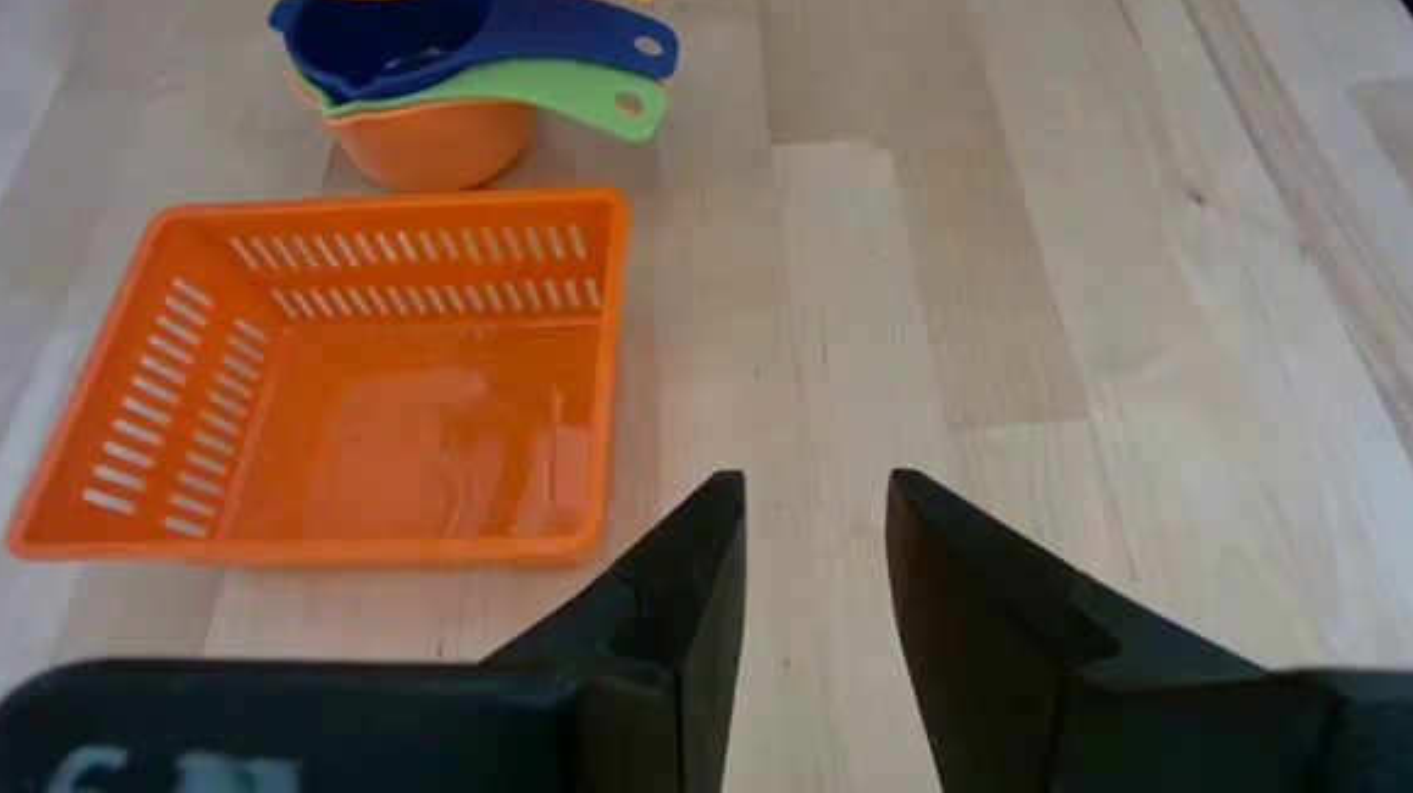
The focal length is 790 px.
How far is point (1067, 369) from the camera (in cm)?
26.7
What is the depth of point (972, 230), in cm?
29.7
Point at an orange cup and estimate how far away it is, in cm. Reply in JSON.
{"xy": [430, 147], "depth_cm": 29.2}
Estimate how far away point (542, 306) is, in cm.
27.9
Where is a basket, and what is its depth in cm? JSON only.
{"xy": [337, 411], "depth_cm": 27.4}
